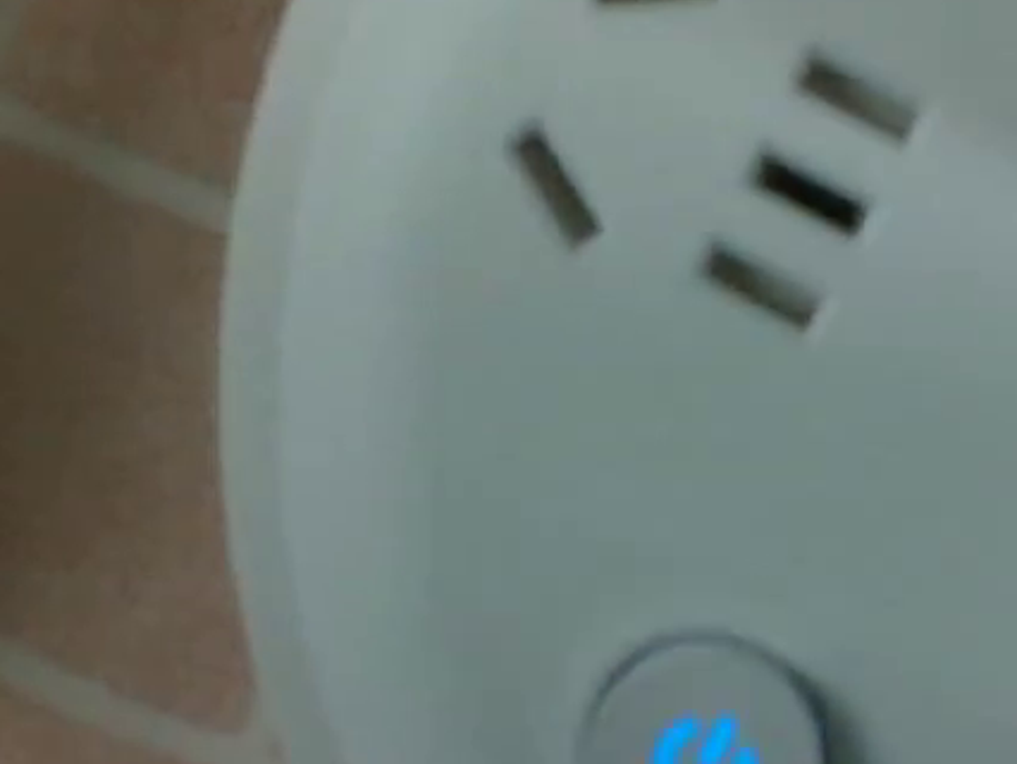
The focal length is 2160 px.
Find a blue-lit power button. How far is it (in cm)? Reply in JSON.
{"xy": [698, 755], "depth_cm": 14.1}
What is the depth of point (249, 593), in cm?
14.7
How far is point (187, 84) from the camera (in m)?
0.171
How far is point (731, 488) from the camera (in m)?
0.141
